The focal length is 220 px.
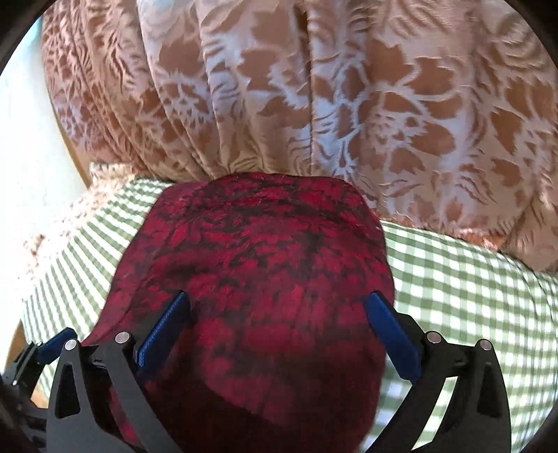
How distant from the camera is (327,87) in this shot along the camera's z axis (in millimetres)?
179

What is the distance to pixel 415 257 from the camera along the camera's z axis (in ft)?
0.749

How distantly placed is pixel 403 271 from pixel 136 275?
261 mm

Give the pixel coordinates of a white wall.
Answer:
[31, 157]

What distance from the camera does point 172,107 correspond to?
0.246m

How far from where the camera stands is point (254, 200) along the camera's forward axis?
0.149 m

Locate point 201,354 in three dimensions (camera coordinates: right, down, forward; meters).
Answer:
(-0.039, 0.061, 0.091)

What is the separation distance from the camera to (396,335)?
0.244 feet

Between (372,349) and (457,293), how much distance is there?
18.4cm

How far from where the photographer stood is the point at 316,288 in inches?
4.28

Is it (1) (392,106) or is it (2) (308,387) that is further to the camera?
(1) (392,106)

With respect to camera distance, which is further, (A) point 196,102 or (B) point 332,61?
(A) point 196,102

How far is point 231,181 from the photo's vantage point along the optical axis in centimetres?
17.0

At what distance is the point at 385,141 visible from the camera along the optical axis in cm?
21.7

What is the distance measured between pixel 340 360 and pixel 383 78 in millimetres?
247

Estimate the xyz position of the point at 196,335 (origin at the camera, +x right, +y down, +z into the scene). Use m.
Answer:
(-0.043, 0.053, 0.097)

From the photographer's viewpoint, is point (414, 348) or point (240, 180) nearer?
point (414, 348)

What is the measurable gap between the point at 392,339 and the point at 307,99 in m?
0.229
